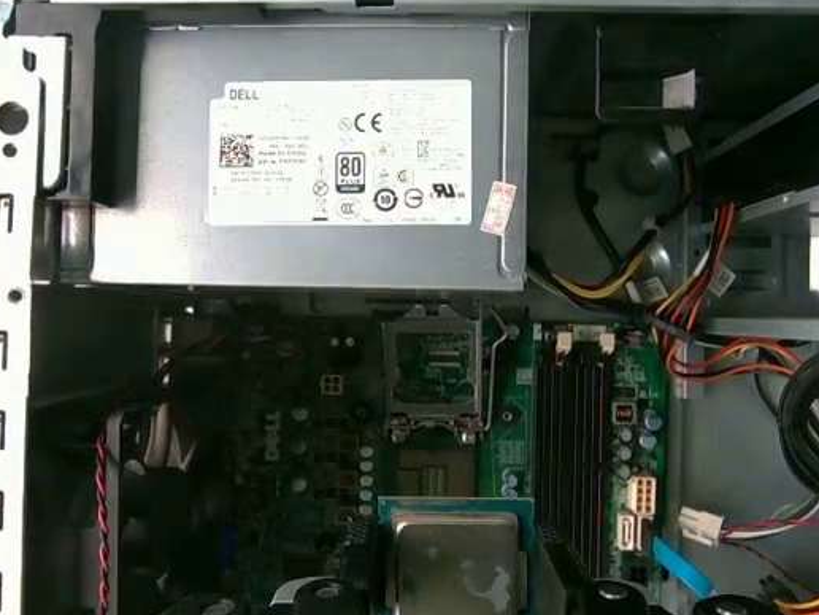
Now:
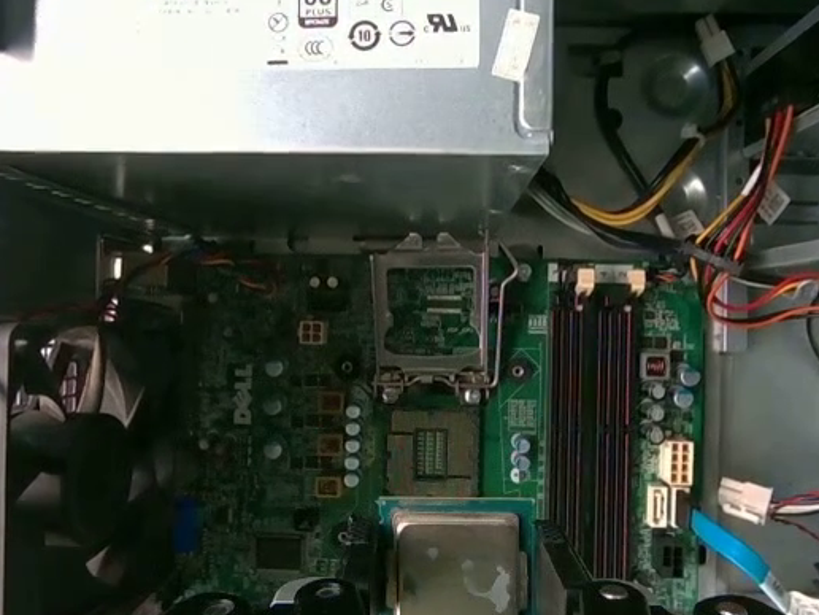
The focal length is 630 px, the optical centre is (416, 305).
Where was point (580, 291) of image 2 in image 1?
[559, 351]
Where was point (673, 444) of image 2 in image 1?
[639, 479]
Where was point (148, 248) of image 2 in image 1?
[190, 310]
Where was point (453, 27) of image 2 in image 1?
[451, 194]
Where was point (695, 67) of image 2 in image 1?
[661, 153]
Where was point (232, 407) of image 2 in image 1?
[263, 446]
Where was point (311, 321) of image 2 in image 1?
[331, 375]
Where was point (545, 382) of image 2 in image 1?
[530, 425]
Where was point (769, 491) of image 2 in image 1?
[720, 519]
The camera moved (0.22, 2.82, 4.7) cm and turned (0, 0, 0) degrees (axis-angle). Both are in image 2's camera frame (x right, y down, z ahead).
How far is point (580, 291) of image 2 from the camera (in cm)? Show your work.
In image 1: (559, 351)
Lens distortion: small
Corrected for the turn = (559, 351) rotated by (0, 0, 0) degrees = (559, 351)
Parallax in y = 351 - 291 = 60 px
Pixels from centre = 351 - 305 = 46 px
Depth = (focal length · move down - pixels from centre · move ahead) / parallax = (630 · 2.82 - 46 · 4.7) / 60 = (1776.6 - 216.2) / 60 = 1560.4 / 60 = 26.0 cm
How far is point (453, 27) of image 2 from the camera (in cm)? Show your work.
In image 1: (451, 194)
Lens distortion: small
Corrected for the turn = (451, 194) rotated by (0, 0, 0) degrees = (451, 194)
Parallax in y = 194 - 27 = 167 px
Pixels from centre = 194 - 305 = -111 px
Depth = (focal length · move down - pixels from centre · move ahead) / parallax = (630 · 2.82 - (-111) · 4.7) / 167 = (1776.6 - (-521.7)) / 167 = 2298.3 / 167 = 13.8 cm
